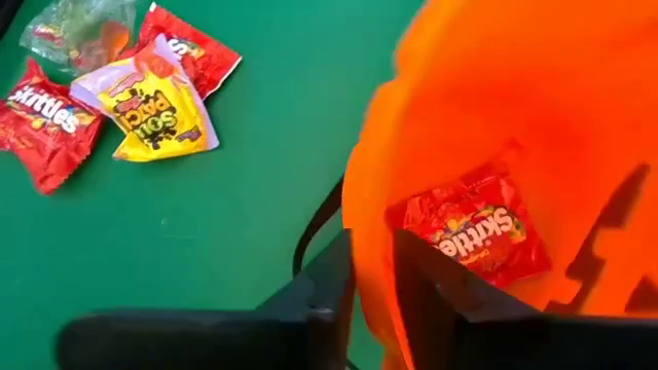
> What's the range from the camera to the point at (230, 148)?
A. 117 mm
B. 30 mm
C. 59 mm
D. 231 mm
D
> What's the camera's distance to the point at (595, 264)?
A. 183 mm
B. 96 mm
A
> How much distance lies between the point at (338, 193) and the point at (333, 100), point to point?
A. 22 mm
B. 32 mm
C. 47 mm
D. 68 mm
D
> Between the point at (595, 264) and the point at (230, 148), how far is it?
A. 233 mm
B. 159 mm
A
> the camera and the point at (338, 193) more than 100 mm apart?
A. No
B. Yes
B
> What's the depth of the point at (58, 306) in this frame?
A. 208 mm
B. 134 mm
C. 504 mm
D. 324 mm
A
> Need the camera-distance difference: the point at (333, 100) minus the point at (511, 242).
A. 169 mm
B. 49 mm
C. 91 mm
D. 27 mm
B
